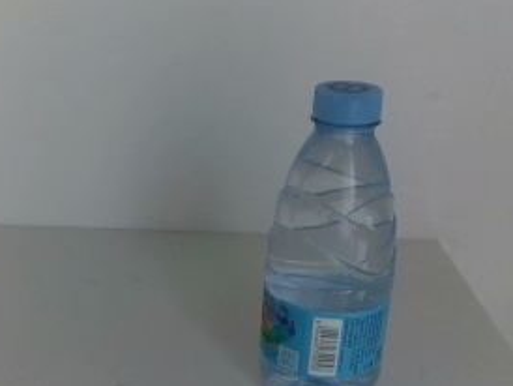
### 0.05 m of clearance, enough for the blue cap?
yep

